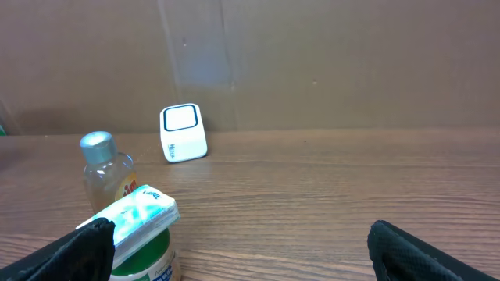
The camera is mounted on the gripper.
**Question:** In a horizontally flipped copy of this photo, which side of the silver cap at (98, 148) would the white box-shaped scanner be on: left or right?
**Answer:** left

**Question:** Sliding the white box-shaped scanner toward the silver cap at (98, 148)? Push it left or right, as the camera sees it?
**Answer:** left

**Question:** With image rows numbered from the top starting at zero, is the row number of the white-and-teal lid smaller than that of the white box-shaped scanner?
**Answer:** no

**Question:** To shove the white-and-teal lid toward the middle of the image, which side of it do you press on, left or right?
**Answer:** left

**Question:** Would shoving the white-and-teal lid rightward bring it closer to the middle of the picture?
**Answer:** yes

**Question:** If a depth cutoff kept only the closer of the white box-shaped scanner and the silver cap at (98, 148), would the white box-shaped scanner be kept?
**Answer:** no

